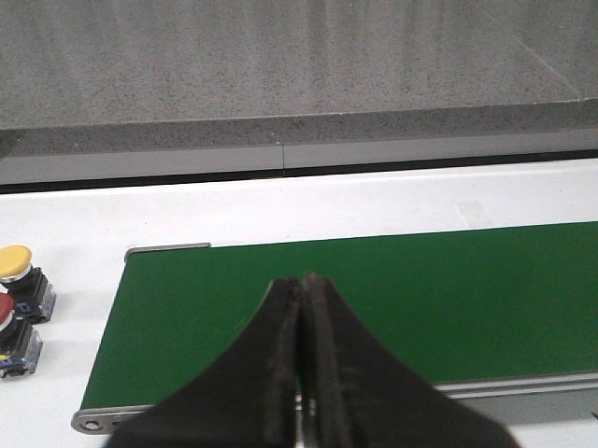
[request] From the viewpoint of this shot, is pixel (19, 98) under 100 cm away? Write 1 for yes and 0 for no.
[reply] 1
[request] Would you say pixel (119, 137) sits under 30 cm away from the camera? Write 1 for yes and 0 for no.
[reply] 0
[request] For this image, is the camera closer to pixel (251, 303) or not, when compared with pixel (539, 117)? Write 1 for yes and 0 for no.
[reply] 1
[request] Say how far pixel (493, 378) is from pixel (251, 303). A rough figure will do.
[reply] 19 cm.
[request] Compared with pixel (576, 130), is pixel (493, 378) closer to the camera? Write 1 for yes and 0 for no.
[reply] 1
[request] What's the depth to pixel (31, 314)? A rough figure will do.
[reply] 44 cm.
[request] How far from pixel (31, 314) is pixel (539, 117)? A rough figure will do.
[reply] 61 cm.
